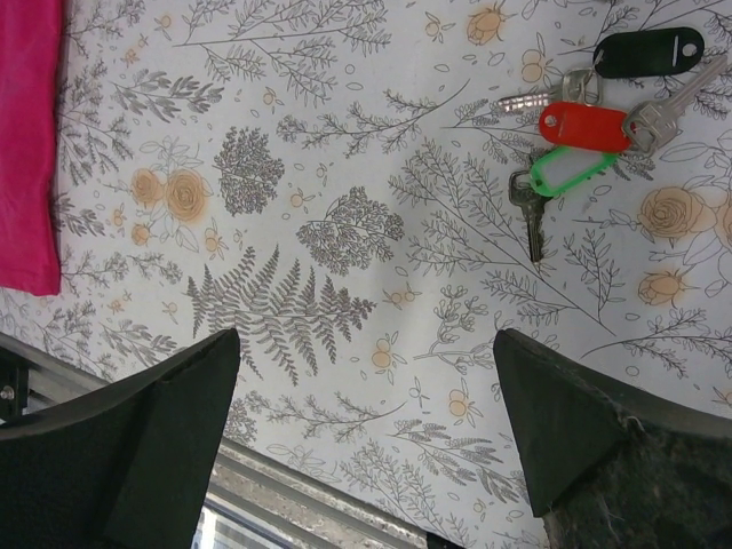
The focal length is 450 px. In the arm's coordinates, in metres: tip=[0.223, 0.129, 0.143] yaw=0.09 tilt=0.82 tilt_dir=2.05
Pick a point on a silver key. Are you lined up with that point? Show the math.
Silver key: pixel (649, 125)
Where the gripper would land if lowered vertically: (453, 284)
Error right in the image: about 0.098 m
Error up in the image: about 0.088 m
Image right, in the arm's axes = (cos(yaw), sin(yaw)) = (cos(0.09), sin(0.09)) = (0.996, 0.090)
Image up, in the arm's axes = (-sin(yaw), cos(yaw)) = (-0.090, 0.996)
Move = error right * image right + error up * image up = 0.098 * (0.996, 0.090) + 0.088 * (-0.090, 0.996) = (0.090, 0.096) m
Goal = tip + move = (0.223, 0.129) + (0.090, 0.096) = (0.313, 0.225) m
Distance to move = sqrt(0.090^2 + 0.096^2) = 0.132 m
Lined up (within 0.02 m)? 0.132 >= 0.02, so no
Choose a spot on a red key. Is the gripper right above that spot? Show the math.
Red key: pixel (573, 125)
Where the gripper would land if lowered vertically: (453, 284)
Error right in the image: about 0.063 m
Error up in the image: about 0.089 m
Image right, in the arm's axes = (cos(yaw), sin(yaw)) = (cos(0.09), sin(0.09)) = (0.996, 0.090)
Image up, in the arm's axes = (-sin(yaw), cos(yaw)) = (-0.090, 0.996)
Move = error right * image right + error up * image up = 0.063 * (0.996, 0.090) + 0.089 * (-0.090, 0.996) = (0.055, 0.094) m
Goal = tip + move = (0.223, 0.129) + (0.055, 0.094) = (0.278, 0.223) m
Distance to move = sqrt(0.055^2 + 0.094^2) = 0.109 m
Lined up (within 0.02 m)? 0.109 >= 0.02, so no
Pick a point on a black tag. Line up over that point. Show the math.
Black tag: pixel (665, 52)
Where the gripper would land if lowered vertically: (453, 284)
Error right in the image: about 0.103 m
Error up in the image: about 0.121 m
Image right, in the arm's axes = (cos(yaw), sin(yaw)) = (cos(0.09), sin(0.09)) = (0.996, 0.090)
Image up, in the arm's axes = (-sin(yaw), cos(yaw)) = (-0.090, 0.996)
Move = error right * image right + error up * image up = 0.103 * (0.996, 0.090) + 0.121 * (-0.090, 0.996) = (0.092, 0.130) m
Goal = tip + move = (0.223, 0.129) + (0.092, 0.130) = (0.315, 0.259) m
Distance to move = sqrt(0.092^2 + 0.130^2) = 0.159 m
Lined up already (within 0.02 m)? 0.159 >= 0.02, so no
